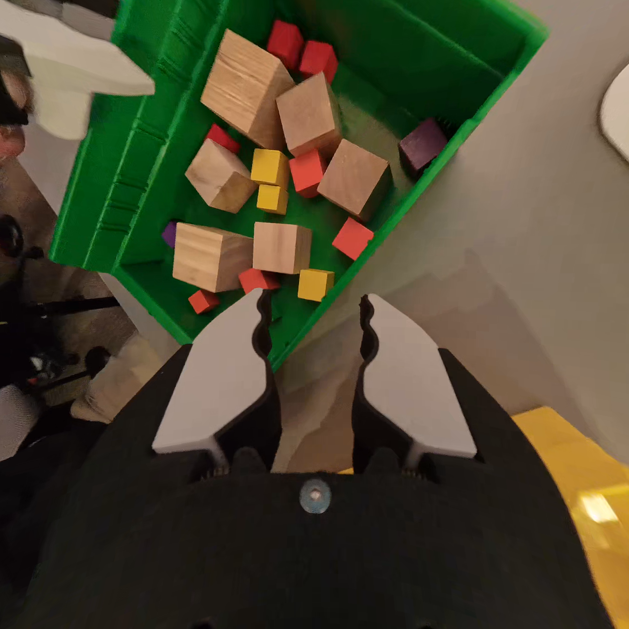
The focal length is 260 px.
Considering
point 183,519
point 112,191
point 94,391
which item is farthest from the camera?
point 94,391

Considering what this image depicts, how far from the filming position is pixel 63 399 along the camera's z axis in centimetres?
165.5

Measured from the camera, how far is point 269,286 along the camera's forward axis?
24.7cm

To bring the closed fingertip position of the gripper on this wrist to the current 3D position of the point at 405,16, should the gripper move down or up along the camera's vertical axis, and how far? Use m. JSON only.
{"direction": "up", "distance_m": 0.142}

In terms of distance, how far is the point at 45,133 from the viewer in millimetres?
347

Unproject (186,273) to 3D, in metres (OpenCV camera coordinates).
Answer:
(-0.117, -0.038, 0.241)

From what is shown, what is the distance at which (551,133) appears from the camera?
179 mm

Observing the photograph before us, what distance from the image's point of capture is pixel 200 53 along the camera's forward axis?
0.197 meters

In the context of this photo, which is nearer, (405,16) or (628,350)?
(405,16)

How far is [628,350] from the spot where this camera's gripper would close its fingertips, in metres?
0.226

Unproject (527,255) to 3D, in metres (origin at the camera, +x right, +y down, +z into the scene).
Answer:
(0.158, -0.044, 0.195)

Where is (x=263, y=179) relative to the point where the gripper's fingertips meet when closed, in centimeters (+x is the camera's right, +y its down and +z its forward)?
(-4.5, -10.6, 8.3)

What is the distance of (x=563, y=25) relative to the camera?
0.168 meters

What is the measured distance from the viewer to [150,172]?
232 mm

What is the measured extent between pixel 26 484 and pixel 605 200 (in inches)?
24.03

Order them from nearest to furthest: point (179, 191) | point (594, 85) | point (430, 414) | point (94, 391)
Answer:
point (430, 414) → point (594, 85) → point (179, 191) → point (94, 391)

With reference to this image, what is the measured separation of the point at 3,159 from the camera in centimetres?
17.6

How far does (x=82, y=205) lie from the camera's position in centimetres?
21.4

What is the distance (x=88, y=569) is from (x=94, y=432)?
44.6cm

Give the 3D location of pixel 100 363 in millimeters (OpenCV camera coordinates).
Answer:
(-1157, 265, 1426)

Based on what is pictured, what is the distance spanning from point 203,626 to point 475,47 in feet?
0.677

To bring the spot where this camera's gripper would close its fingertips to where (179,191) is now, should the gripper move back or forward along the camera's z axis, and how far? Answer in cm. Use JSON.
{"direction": "forward", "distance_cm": 11.8}

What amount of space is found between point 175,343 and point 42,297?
73.45 inches

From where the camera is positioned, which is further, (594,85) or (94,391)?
(94,391)

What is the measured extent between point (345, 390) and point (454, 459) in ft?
0.692

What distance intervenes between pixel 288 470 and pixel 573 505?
0.257 m
